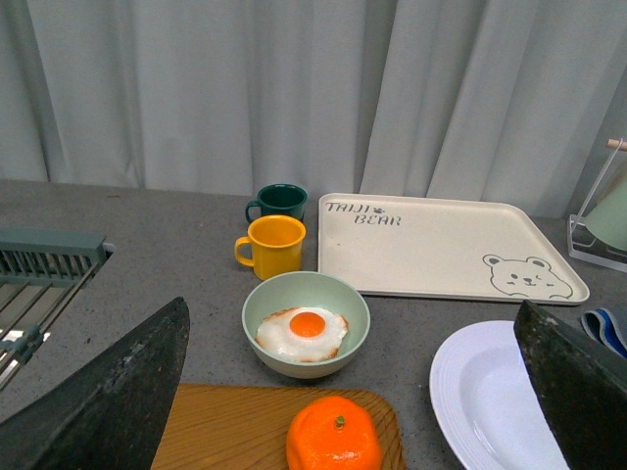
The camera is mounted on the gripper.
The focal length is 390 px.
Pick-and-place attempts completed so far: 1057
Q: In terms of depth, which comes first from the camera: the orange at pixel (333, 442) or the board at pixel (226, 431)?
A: orange
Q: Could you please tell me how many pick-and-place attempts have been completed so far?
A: So far, 1057 pick-and-place attempts have been completed.
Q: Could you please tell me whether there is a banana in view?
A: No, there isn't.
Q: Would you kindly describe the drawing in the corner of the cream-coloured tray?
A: It is a simple line drawing of a bear's face.
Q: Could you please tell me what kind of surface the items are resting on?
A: A dark grey tabletop
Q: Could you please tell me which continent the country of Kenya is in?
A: Africa
